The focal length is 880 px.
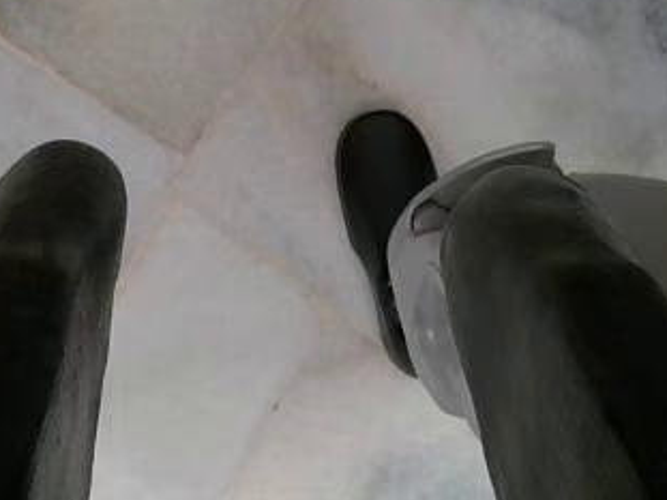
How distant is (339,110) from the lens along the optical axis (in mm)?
636

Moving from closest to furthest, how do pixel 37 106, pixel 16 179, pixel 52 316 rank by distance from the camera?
pixel 52 316 < pixel 16 179 < pixel 37 106

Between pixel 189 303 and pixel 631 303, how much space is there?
59.4 cm

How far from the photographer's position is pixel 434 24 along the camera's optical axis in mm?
630

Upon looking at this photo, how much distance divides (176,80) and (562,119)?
281mm

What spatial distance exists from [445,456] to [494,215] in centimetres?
60.7

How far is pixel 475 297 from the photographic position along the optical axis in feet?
0.320

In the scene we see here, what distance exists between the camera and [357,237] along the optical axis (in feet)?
2.092

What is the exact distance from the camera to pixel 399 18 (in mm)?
627

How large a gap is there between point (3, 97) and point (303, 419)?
0.330 m

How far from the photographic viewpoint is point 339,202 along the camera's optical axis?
646 millimetres

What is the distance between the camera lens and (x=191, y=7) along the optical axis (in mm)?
616

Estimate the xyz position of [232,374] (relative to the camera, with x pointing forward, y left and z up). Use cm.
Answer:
(66.2, 7.7, -9.3)

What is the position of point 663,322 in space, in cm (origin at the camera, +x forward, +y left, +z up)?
(7.3, -2.6, -0.6)

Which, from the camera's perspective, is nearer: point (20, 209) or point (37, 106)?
point (20, 209)

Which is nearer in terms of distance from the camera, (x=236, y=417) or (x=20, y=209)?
(x=20, y=209)

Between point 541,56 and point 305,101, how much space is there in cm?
17.2

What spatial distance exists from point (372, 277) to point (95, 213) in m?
0.566

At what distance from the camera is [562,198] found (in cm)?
9.5

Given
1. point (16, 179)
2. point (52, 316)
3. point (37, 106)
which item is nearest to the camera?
point (52, 316)

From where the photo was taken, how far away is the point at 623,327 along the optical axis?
2.85 inches

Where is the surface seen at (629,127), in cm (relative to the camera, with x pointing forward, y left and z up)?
(65.1, -21.1, 8.9)

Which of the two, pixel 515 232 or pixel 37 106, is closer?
pixel 515 232
